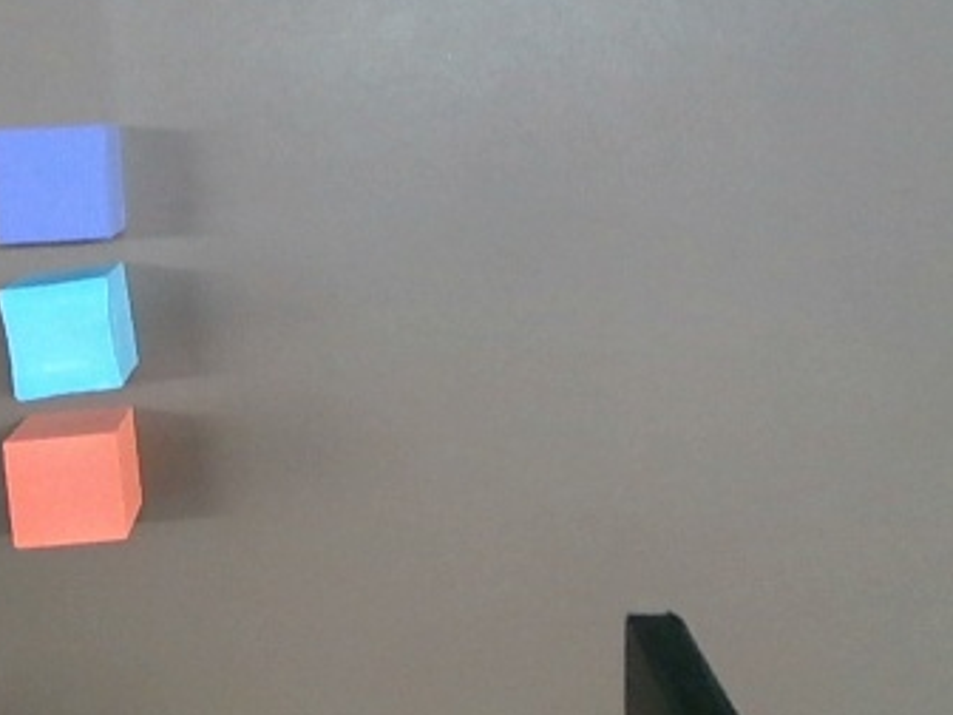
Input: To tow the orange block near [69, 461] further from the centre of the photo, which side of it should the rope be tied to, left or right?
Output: left
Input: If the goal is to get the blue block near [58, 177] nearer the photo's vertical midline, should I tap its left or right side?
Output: left
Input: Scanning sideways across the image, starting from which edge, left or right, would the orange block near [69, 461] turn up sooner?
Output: left
